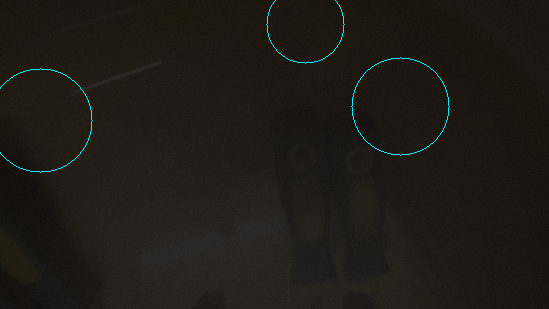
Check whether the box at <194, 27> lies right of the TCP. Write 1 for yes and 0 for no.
0
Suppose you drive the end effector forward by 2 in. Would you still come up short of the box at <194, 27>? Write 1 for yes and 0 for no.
0
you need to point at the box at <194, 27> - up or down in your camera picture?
Up
